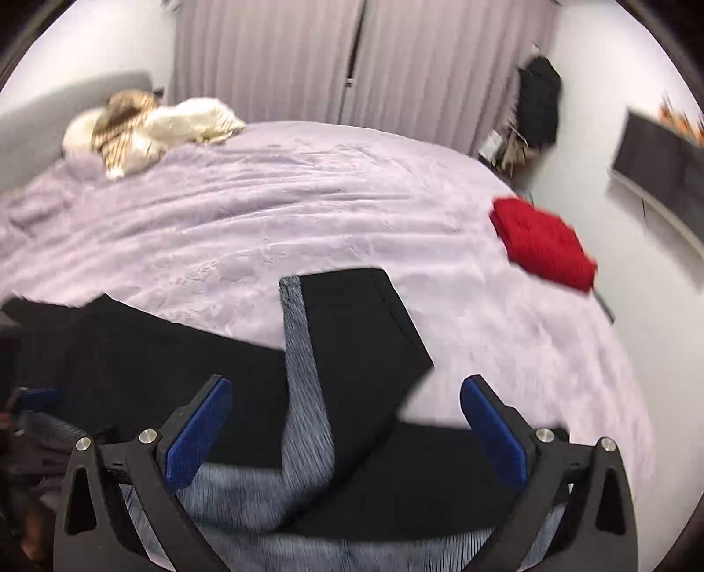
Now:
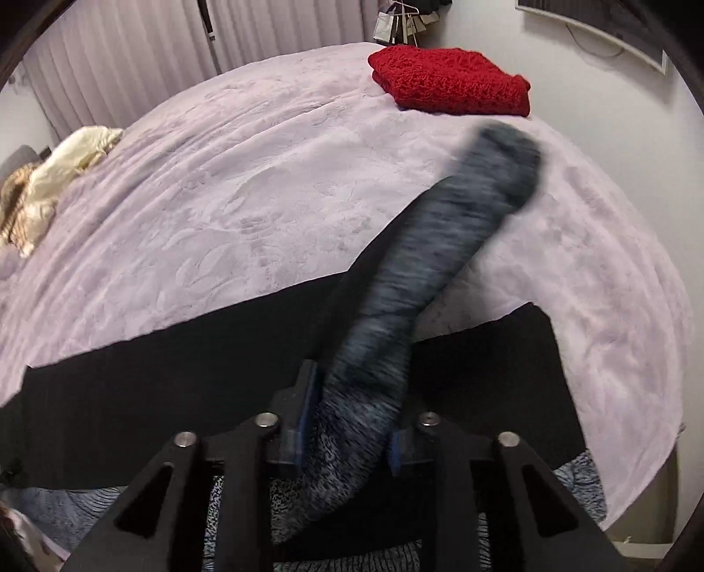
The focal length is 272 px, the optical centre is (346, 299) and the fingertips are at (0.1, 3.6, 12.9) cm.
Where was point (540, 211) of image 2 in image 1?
[575, 374]
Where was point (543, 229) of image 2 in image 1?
[574, 386]
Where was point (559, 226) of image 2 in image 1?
[583, 386]
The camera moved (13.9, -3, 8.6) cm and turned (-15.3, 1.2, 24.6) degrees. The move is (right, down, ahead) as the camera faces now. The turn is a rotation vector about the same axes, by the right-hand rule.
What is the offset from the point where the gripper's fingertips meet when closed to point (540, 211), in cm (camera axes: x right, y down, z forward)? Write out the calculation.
In image 1: (575, 374)
Lens distortion: too large to triangulate
Estimated depth ≈ 18.2 cm
Right of the camera ≈ 16.9 cm
Down from the camera ≈ -7.7 cm
From the fingertips = (right, down, depth) − fingertips = (16.9, -7.7, 18.2) − (0.1, 3.6, 12.9) = (16.8, -11.3, 5.3) cm
Between the fingers? no
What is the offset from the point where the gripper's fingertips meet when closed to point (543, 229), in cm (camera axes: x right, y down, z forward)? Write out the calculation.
In image 1: (574, 386)
Lens distortion: too large to triangulate
Estimated depth ≈ 17.2 cm
Right of the camera ≈ 16.0 cm
Down from the camera ≈ -5.7 cm
From the fingertips = (right, down, depth) − fingertips = (16.0, -5.7, 17.2) − (0.1, 3.6, 12.9) = (15.9, -9.3, 4.3) cm
Between the fingers? no
